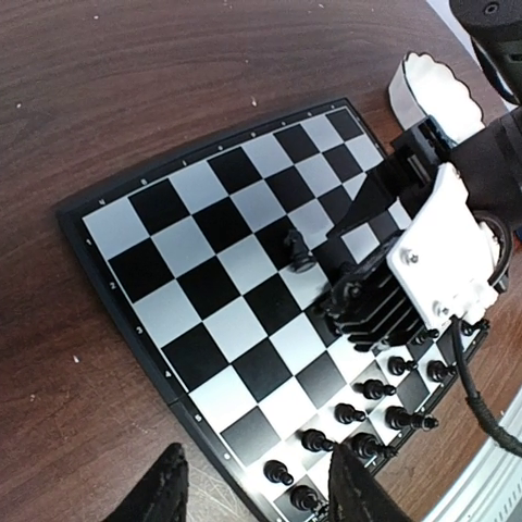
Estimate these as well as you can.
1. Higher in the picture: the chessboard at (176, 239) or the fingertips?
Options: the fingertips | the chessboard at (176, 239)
the chessboard at (176, 239)
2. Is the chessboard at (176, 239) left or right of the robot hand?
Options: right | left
left
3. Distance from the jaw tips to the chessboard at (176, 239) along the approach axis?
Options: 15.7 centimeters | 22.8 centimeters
15.7 centimeters
